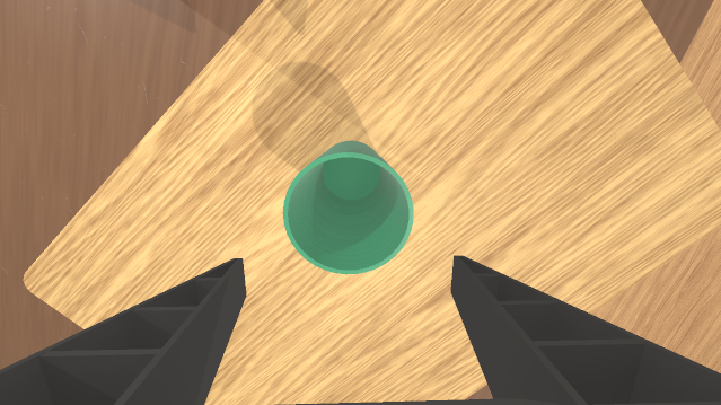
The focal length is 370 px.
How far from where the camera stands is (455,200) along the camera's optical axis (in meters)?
0.35

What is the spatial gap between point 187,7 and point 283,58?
8.2 centimetres

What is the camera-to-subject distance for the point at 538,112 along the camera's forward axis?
1.055ft

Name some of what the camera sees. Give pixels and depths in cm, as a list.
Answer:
- cup (348,210): 32.3 cm

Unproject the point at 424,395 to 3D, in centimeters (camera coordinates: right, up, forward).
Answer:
(7.3, -22.0, 42.4)

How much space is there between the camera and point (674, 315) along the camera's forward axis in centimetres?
116.3

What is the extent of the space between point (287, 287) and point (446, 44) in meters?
0.27

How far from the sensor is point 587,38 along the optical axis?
0.30 metres

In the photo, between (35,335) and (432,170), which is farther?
(35,335)

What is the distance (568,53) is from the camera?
1.004ft

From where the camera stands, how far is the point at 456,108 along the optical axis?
320 millimetres

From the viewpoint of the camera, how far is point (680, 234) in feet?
1.18

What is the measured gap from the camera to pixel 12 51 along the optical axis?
0.991 feet

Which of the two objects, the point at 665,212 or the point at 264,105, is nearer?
the point at 264,105

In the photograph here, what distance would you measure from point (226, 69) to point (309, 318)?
0.25 metres

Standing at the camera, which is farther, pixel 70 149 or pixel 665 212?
pixel 665 212

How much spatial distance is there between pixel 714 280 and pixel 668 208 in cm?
112.0

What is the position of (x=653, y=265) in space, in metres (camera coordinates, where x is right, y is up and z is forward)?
(0.293, -0.063, 0.372)
